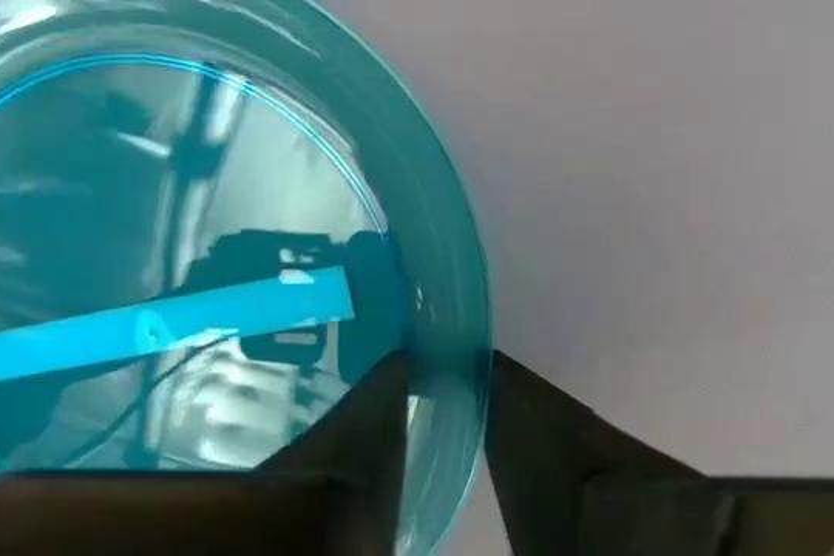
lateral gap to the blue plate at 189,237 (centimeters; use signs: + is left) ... +5.4
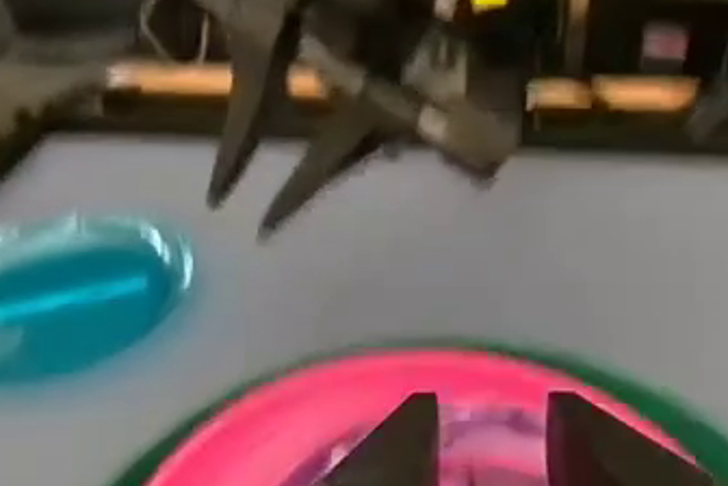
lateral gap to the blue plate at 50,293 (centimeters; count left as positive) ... +21.9
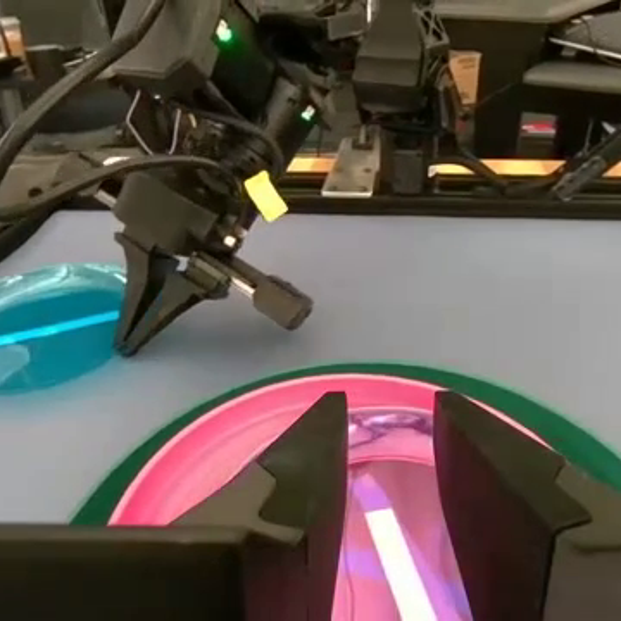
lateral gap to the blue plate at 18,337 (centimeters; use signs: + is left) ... +23.5
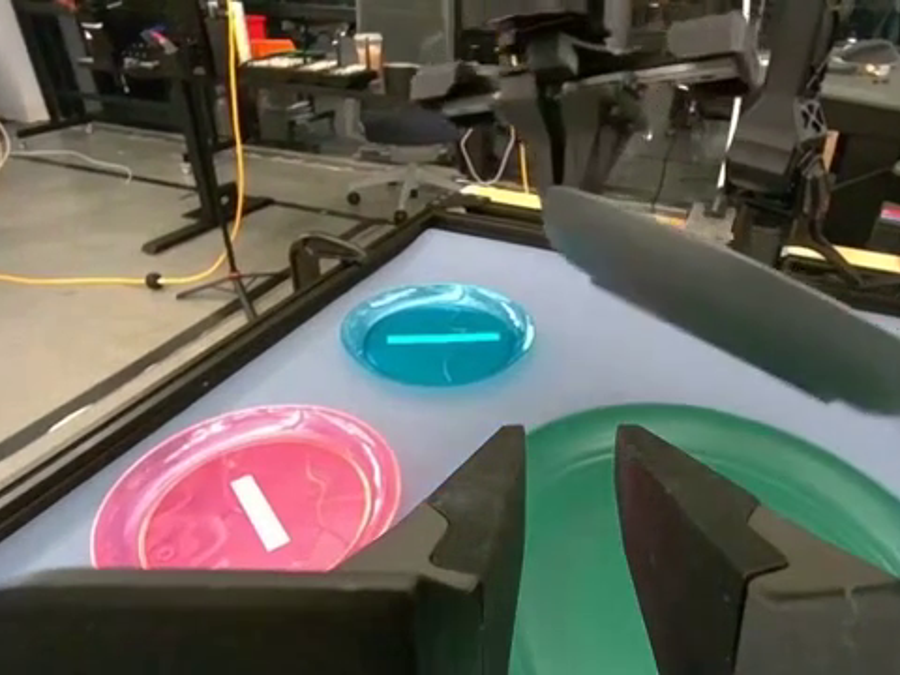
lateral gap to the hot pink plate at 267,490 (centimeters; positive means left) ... +15.4
